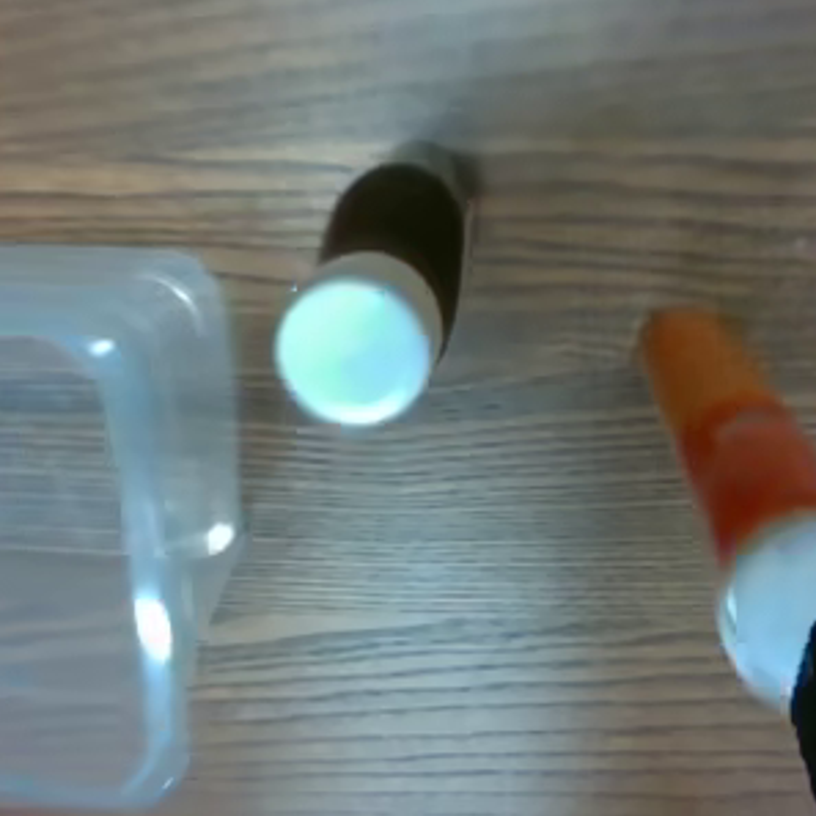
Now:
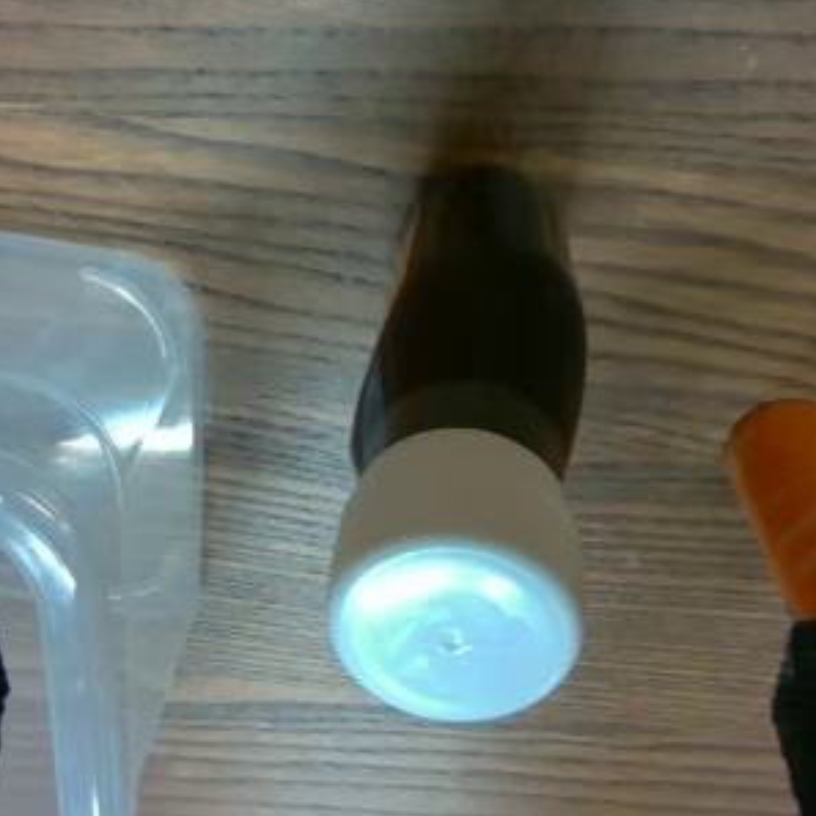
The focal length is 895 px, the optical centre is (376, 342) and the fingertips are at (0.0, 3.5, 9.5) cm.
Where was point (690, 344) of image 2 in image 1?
[590, 270]
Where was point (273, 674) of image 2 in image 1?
[311, 606]
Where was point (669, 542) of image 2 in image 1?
[610, 442]
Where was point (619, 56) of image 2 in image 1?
[492, 60]
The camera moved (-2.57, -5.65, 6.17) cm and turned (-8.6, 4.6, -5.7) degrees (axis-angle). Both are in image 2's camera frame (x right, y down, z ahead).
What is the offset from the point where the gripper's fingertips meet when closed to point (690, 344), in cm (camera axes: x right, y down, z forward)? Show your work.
In image 1: (590, 270)
Lens distortion: small
Corrected for the turn = (590, 270) rotated by (8.6, -4.6, 5.7) degrees = (532, 153)
Parallax in y = 153 - 344 = -191 px
Pixels from centre = 153 - 342 = -189 px
Depth = (focal length · move down - pixels from centre · move ahead) / parallax = (895 · (-5.65) - (-189) · 6.17) / (-191) = (-5056.75 - (-1166.13)) / (-191) = -3890.62 / (-191) = 20.4 cm
Right of the camera = (x - centre x) · depth / focal length = (690 - 376) · 20.4 / 895 = 7.2 cm
Down from the camera = (y - centre y) · depth / focal length = (344 - 342) · 20.4 / 895 = 0.0 cm
From the fingertips = (right, down, depth) - fingertips = (7.2, 0.0, 20.4) - (0.0, 3.5, 9.5) = (7.2, -3.5, 10.9) cm
Between the fingers? no
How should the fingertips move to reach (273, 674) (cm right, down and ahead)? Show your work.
In image 1: (311, 606)
Lens distortion: small
Corrected for the turn = (311, 606) rotated by (8.6, -4.6, 5.7) degrees = (223, 456)
Parallax in y = 456 - 674 = -218 px
Pixels from centre = 456 - 342 = 114 px
Depth = (focal length · move down - pixels from centre · move ahead) / parallax = (895 · (-5.65) - 114 · 6.17) / (-218) = (-5056.75 - 703.38) / (-218) = -5760.13 / (-218) = 26.4 cm
Right of the camera = (x - centre x) · depth / focal length = (273 - 376) · 26.4 / 895 = -3.0 cm
Down from the camera = (y - centre y) · depth / focal length = (674 - 342) · 26.4 / 895 = 9.8 cm
From the fingertips = (right, down, depth) - fingertips = (-3.0, 9.8, 26.4) - (0.0, 3.5, 9.5) = (-3.0, 6.3, 16.9) cm
Between the fingers? no
